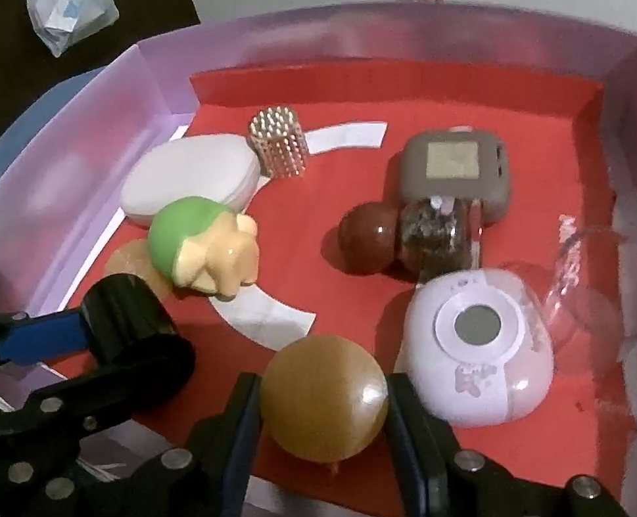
Query: How much more distant from the viewpoint is the surface at <471, 74> than the surface at <619, 407>? In cm, please.
Result: Approximately 8.8cm.
Query: Which one is farther, camera-wise: the surface at <451, 240> or the surface at <209, 0>?
Result: The surface at <209, 0>.
Query: Is the surface at <443, 329> set back farther from the camera than the surface at <155, 236>?
Result: Nope.
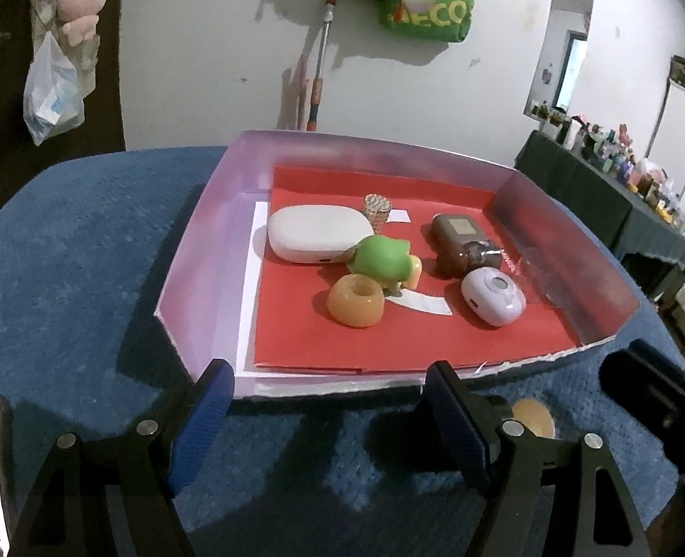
Query: How much more distant from the viewpoint is the surface at <268, 88> than the surface at <203, 149>? In cm, please.
Result: Approximately 60.4cm.
Query: Which one is farther, camera-wise: the surface at <267, 250> or the surface at <318, 93>?
Result: The surface at <318, 93>.
Query: Is the surface at <382, 38> set back farther from the camera than the surface at <214, 407>?
Result: Yep.
